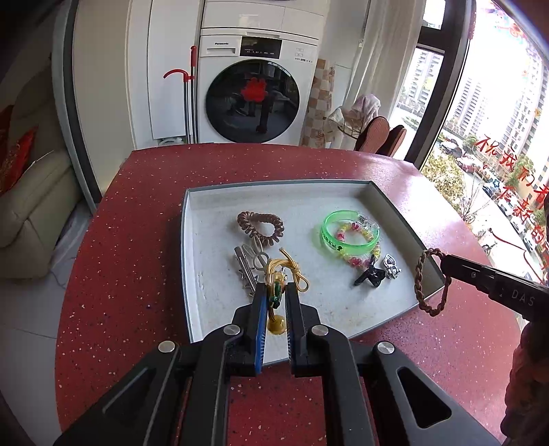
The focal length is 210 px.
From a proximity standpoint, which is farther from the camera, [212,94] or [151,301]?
[212,94]

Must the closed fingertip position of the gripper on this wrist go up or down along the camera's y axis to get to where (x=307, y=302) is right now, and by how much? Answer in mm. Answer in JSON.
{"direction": "down", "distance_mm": 33}

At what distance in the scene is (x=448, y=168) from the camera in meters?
3.23

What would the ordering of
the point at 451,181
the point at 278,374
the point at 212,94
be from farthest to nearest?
the point at 451,181
the point at 212,94
the point at 278,374

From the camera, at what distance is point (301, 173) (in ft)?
1.23

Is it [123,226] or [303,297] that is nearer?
[303,297]

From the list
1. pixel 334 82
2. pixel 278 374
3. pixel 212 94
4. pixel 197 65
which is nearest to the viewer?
pixel 278 374

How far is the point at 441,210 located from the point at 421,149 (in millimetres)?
685

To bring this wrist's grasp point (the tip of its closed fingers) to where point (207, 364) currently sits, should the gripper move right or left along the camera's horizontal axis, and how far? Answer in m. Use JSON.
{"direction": "left", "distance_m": 0.022}

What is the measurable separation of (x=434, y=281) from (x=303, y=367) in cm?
25.6

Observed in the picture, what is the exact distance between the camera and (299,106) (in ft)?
3.41

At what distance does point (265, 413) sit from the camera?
0.427 ft

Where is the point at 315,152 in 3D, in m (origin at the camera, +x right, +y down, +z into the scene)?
(0.086, -0.183, 0.443)

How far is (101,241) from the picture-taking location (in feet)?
0.70

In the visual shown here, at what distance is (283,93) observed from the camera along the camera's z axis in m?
0.94

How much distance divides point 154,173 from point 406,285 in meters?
0.44

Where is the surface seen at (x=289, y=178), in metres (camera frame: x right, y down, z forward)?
(0.022, -0.096, 0.354)

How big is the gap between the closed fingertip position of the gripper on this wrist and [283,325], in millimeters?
23

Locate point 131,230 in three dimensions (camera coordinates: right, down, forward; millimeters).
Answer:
(-194, -6, 236)

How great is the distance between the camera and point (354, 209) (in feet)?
1.04

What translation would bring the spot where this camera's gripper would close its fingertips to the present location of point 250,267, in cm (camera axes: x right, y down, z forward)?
(-2.7, 0.0, 9.3)

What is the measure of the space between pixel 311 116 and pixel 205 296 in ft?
4.15

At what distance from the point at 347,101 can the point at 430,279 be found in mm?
1265

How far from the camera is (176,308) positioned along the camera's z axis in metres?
0.18

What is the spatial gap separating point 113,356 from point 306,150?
496mm

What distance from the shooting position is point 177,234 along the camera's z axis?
0.798ft

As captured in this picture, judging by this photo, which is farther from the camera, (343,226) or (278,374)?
(343,226)
